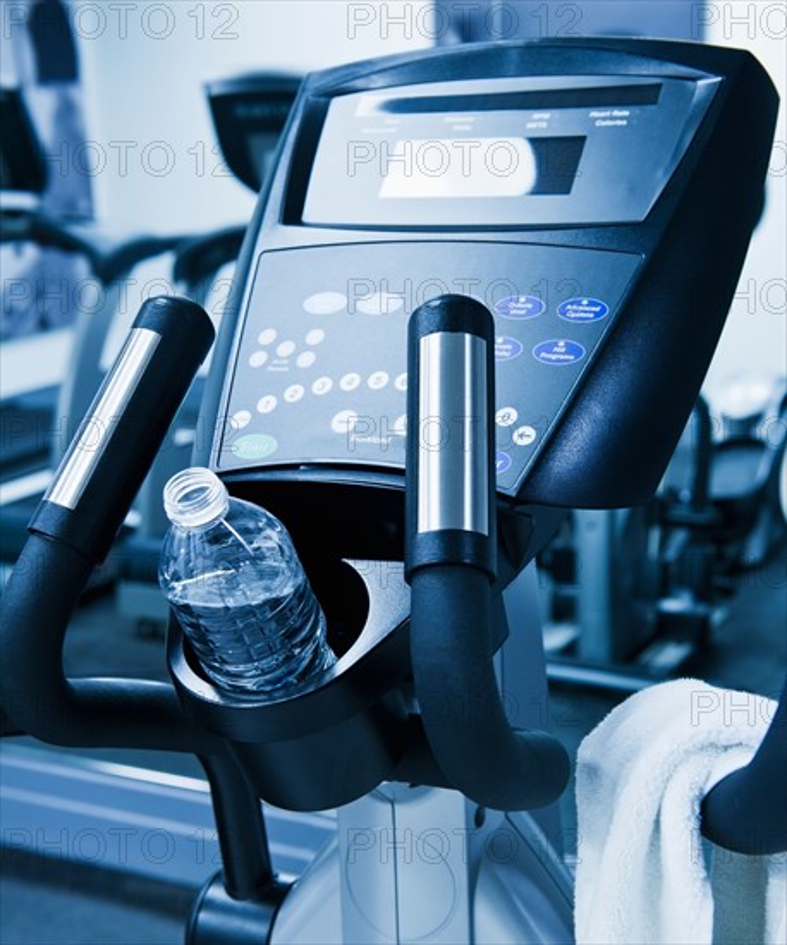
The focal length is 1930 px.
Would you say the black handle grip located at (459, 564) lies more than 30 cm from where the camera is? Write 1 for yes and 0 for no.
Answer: 1
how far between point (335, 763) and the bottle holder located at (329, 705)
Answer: 4.7 cm.
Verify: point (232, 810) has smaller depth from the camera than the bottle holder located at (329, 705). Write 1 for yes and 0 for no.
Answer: 0
